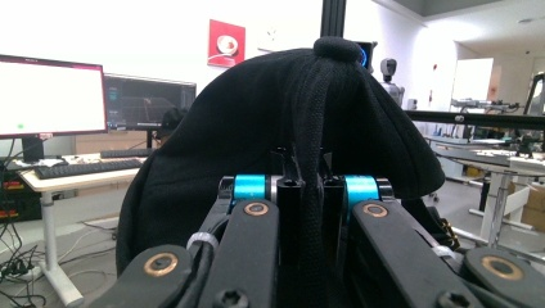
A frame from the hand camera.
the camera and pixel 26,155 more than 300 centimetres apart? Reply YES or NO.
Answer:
NO
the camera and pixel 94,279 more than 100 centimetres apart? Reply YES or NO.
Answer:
YES
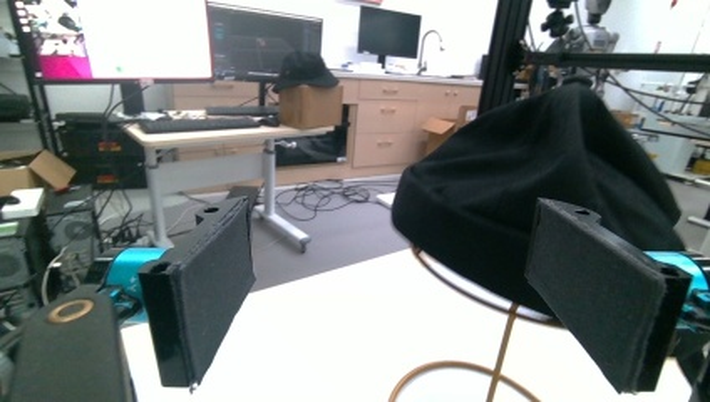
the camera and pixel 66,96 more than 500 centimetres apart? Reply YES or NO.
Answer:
NO
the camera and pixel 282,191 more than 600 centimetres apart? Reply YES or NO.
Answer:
NO
